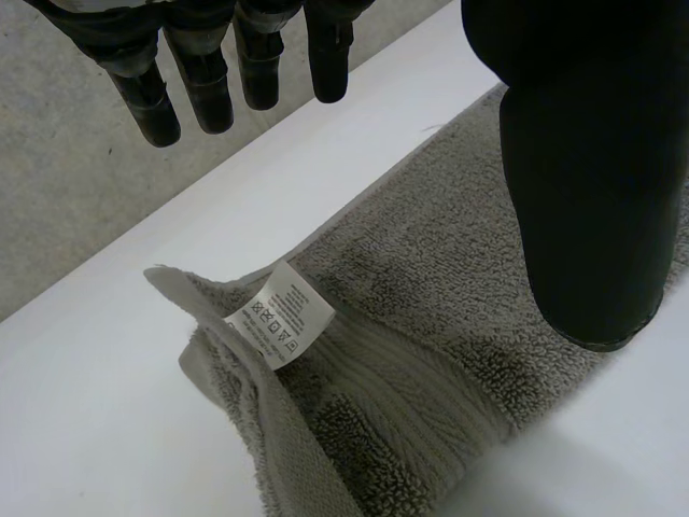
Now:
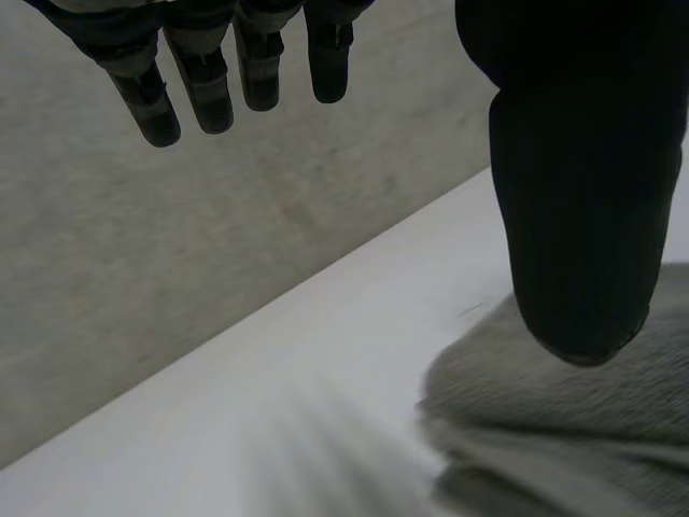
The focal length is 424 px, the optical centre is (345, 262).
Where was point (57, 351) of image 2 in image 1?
[8, 217]
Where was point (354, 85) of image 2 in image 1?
out of view
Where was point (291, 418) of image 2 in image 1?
[260, 245]
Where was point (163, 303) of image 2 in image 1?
[114, 161]
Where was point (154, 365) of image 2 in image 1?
[117, 228]
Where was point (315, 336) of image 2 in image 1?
[279, 177]
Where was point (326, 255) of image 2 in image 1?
[284, 105]
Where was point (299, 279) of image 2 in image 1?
[258, 131]
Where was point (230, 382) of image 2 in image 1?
[197, 229]
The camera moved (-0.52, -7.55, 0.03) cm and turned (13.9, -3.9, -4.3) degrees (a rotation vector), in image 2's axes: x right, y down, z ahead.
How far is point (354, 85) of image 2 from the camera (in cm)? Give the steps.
Same point in image 1: out of view, so can't triangulate
Depth ≈ 70.8 cm
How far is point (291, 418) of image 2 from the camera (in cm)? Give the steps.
Same point in image 1: (260, 245)
Lens distortion: small
Corrected for the turn = (260, 245) rotated by (-13.9, 3.9, 4.3) degrees = (286, 343)
Disparity in y = 343 - 418 = -75 px
Pixels from centre = 343 - 262 = 81 px
Depth = (focal length × move down - pixels from centre × move ahead) / disparity = (424 × (-7.55) - 81 × 0.03) / (-75) = (-3201.2 - 2.43) / (-75) = -3203.63 / (-75) = 42.7 cm
